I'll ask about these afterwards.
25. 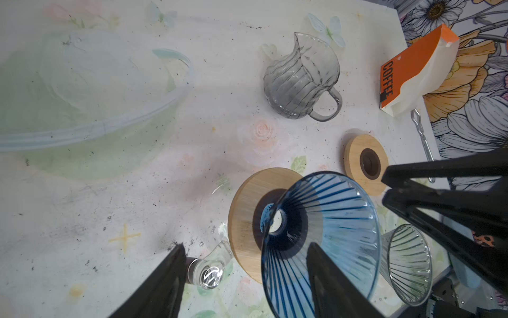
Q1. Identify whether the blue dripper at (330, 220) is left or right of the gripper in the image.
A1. That's right.

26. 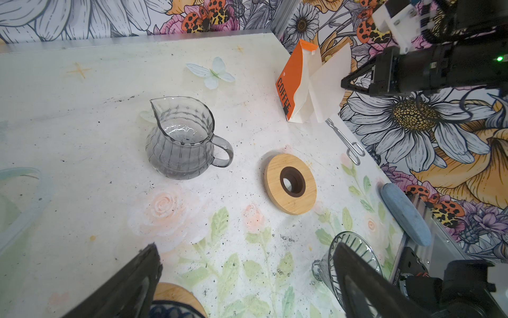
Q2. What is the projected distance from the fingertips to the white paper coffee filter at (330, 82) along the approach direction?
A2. Looks like 13.9 inches.

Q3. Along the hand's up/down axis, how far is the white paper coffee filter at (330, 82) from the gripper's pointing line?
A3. 1.6 inches up.

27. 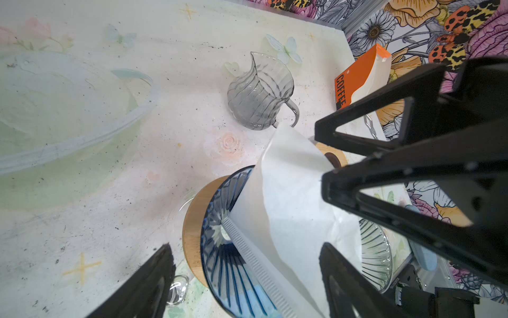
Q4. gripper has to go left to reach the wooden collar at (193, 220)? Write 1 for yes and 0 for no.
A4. 1

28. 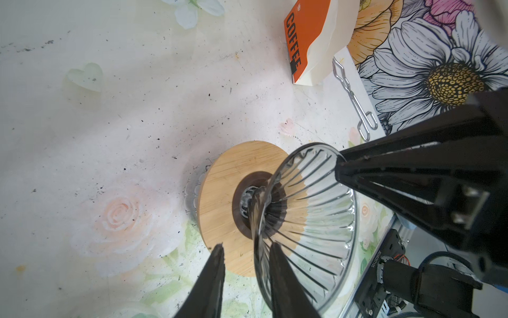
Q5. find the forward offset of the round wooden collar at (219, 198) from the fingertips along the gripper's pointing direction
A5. The round wooden collar at (219, 198): 2.5 inches.

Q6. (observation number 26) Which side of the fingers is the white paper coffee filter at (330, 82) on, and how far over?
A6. Probably 7.3 inches to the right.

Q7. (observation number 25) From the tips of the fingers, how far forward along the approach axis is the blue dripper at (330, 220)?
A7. 1.9 inches.

